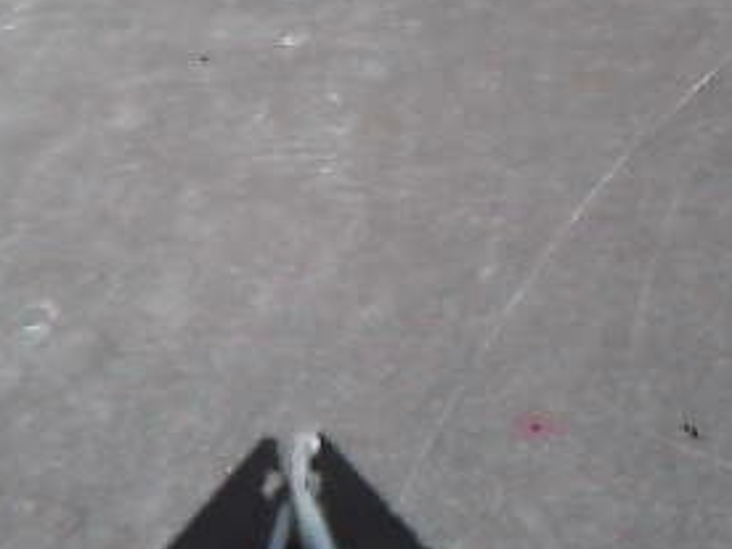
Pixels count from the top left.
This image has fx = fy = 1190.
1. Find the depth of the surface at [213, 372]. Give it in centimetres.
33.8 centimetres
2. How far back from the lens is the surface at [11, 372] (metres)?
0.350 metres
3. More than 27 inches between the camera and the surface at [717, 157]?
Nope
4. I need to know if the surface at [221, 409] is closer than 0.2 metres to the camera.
Nope
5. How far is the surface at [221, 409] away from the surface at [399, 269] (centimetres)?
7.6 centimetres
